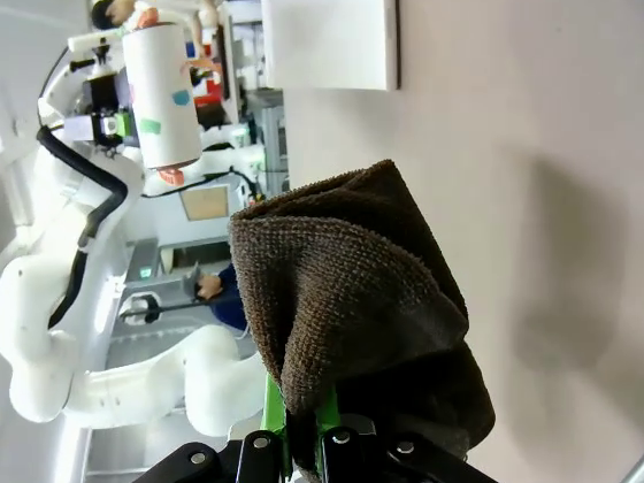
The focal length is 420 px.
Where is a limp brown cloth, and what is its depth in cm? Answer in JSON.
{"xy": [355, 308], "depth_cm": 11.7}
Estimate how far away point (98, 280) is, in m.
4.42
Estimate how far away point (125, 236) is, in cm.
551.3
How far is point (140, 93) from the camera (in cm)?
26.7
